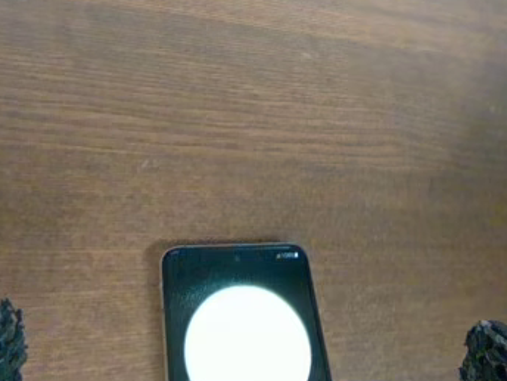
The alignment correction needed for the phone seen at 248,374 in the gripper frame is 0.002 meters left and 0.092 meters down.
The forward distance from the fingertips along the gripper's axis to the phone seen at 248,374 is 0.073 meters.
